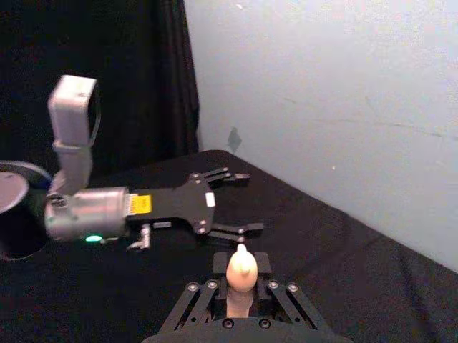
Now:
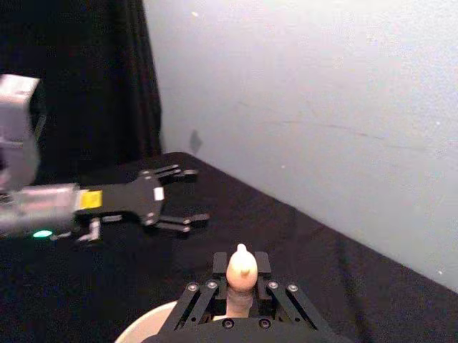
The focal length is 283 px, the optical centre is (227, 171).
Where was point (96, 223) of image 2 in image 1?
[147, 229]
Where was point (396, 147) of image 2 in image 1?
out of view
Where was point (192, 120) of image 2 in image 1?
[232, 117]
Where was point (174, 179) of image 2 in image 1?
[224, 183]
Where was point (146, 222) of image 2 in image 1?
[198, 231]
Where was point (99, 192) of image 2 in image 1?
[149, 197]
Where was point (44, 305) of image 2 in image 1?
[93, 308]
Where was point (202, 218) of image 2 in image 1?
[257, 227]
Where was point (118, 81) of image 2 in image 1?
[157, 79]
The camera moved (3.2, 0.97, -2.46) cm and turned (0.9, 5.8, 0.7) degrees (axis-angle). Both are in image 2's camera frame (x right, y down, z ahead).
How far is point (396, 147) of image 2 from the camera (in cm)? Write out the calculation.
Same point in image 1: out of view, so can't triangulate
Estimated depth ≈ 37.5 cm
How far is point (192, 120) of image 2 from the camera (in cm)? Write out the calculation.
Same point in image 1: (232, 117)
Lens distortion: small
Without the rotation = (232, 117) rotated by (-0.9, -5.8, -0.7) degrees = (203, 122)
Parallax in x = 203 − 192 = 11 px
Pixels from centre = 203 − 227 = -24 px
Depth = (focal length × move right − pixels from centre × move ahead) / parallax = (283 × 3.2 − (-24) × (-2.46)) / 11 = (905.6 − 59.04) / 11 = 846.56 / 11 = 77.0 cm
